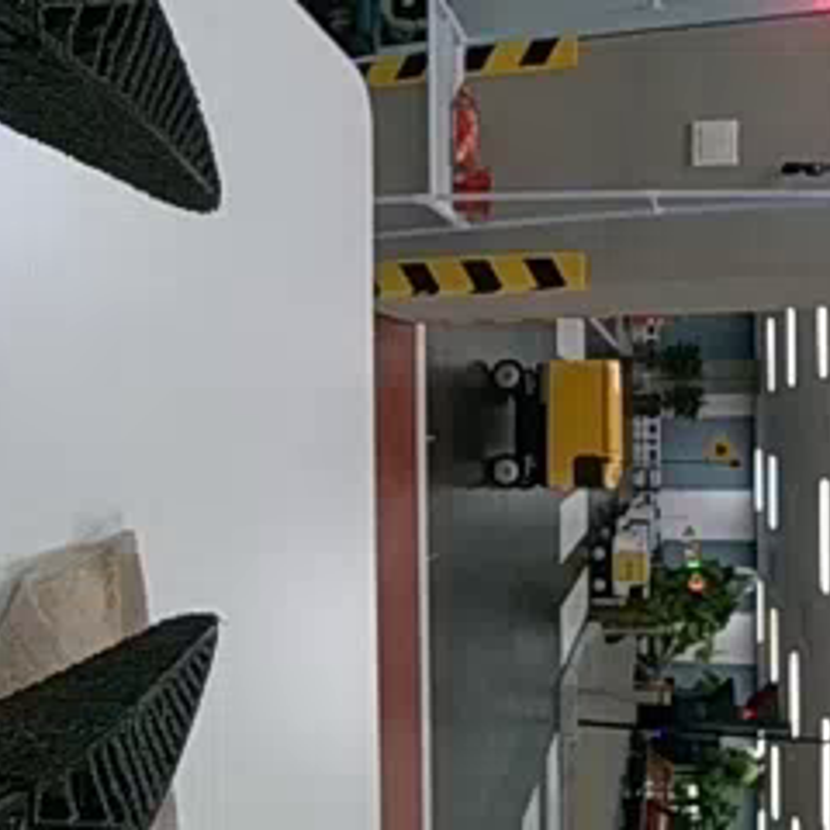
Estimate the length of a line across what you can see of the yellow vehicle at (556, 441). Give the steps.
Real span ≈ 71.5 cm
Edge pixels: (556, 361), (556, 489)
Span in pixels = 489 - 361 = 128 px
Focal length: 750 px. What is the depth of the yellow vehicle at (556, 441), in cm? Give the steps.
Distance from the camera = focal length * real span / span in pixels = 750 * 71.5 / 128 = 418.9 cm
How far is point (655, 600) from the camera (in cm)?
900.7
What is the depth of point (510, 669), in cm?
476.4
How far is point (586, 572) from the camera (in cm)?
849.9
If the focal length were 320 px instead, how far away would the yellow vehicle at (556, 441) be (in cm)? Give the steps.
Distance from the camera = focal length * real span / span in pixels = 320 * 71.5 / 128 = 178.8 cm
